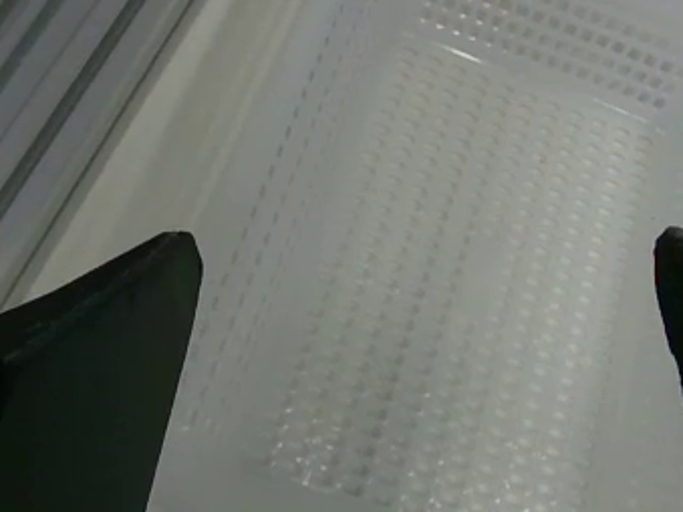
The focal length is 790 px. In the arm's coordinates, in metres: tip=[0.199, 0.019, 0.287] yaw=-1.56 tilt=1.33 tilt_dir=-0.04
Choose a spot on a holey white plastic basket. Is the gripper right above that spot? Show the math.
Holey white plastic basket: pixel (430, 434)
Spot straight below the gripper: (309, 424)
Gap right in the image ≈ 0.060 m
Gap up in the image ≈ -0.003 m
Image right, in the arm's axes = (cos(yaw), sin(yaw)) = (cos(-1.56), sin(-1.56)) = (0.011, -1.000)
Image up, in the arm's axes = (-sin(yaw), cos(yaw)) = (1.000, 0.011)
Move = gap right × image right + gap up × image up = 0.060 × (0.011, -1.000) + (-0.003) × (1.000, 0.011) = (-0.002, -0.060) m
New position = tip + move = (0.199, 0.019) + (-0.002, -0.060) = (0.197, -0.041) m
Length of the move = √((-0.002)² + (-0.060)²) = 0.060 m
Lined up (within 0.02 m)? 0.060 ≥ 0.02, so no
